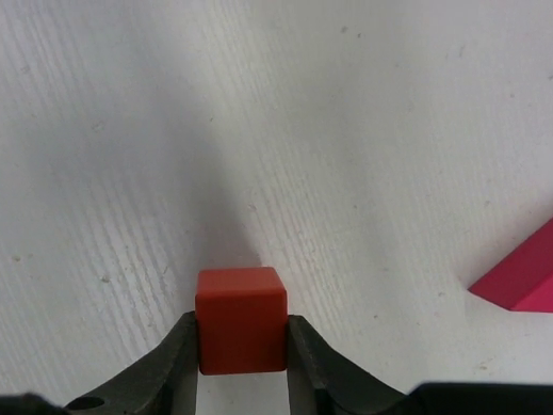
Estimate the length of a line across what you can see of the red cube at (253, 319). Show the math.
Physical size ≈ 2.8 cm
Opposite edges: (197, 323), (287, 318)
Apparent size = √((287 - 197)² + (323 - 318)²) = 90 px
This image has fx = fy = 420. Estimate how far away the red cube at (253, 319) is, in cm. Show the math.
Distance from the camera = focal length · physical size / apparent size = 420 · 2.8 / 90 = 13.1 cm
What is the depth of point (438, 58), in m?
0.162
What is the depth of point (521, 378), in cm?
19.6
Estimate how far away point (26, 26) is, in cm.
15.1
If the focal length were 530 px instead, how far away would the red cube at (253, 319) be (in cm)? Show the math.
Distance from the camera = focal length · physical size / apparent size = 530 · 2.8 / 90 = 16.5 cm
